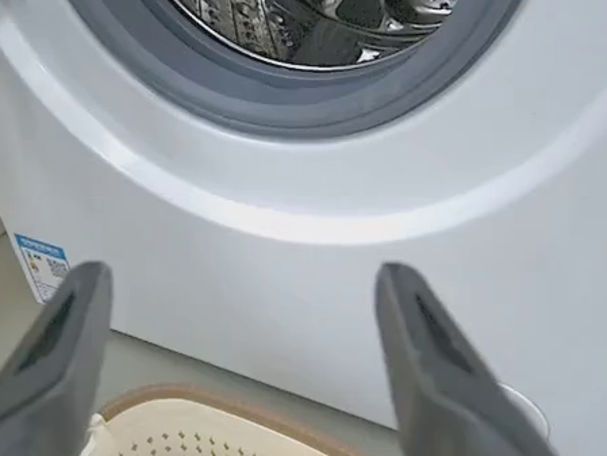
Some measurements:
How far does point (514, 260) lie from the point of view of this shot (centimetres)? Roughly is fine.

Approx. 44 cm.

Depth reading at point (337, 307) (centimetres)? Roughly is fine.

Approx. 54 cm.

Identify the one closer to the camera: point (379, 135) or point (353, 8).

Point (379, 135).

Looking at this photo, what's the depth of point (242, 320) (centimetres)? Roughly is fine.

Approx. 60 cm.

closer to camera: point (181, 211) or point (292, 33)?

Point (181, 211).

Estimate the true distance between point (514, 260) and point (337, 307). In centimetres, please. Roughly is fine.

Approx. 15 cm.

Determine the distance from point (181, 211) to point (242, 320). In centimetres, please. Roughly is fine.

Approx. 12 cm.

